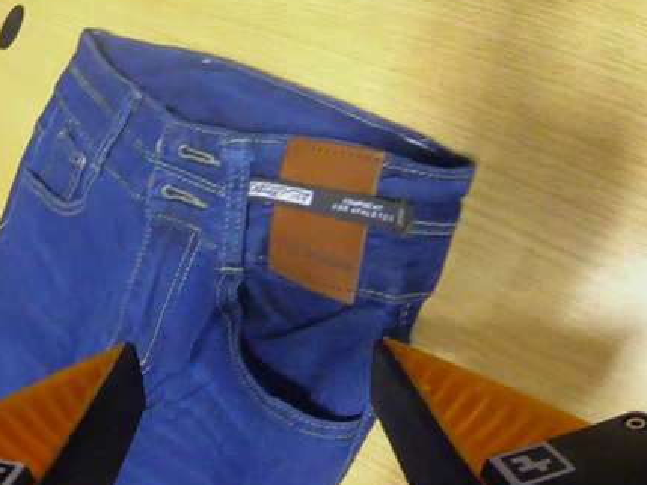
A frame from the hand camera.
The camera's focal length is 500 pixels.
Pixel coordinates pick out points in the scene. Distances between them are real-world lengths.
(1) Please compute the straight-line distance between the point at [27, 44] and the point at [288, 17].
Solution: Close to 30.8 cm.
(2) Please compute the straight-line distance between the point at [349, 128] and the point at [557, 76].
Solution: Close to 9.3 cm.
(3) Please compute the straight-line distance between the point at [246, 311] and the point at [620, 56].
Solution: Close to 19.8 cm.
(4) How far does the camera sit from the point at [620, 56]?
Solution: Roughly 15.4 cm from the viewpoint.
(5) Which object, the point at [288, 17] or the point at [118, 240], has more distance to the camera?
Solution: The point at [118, 240] is farther.
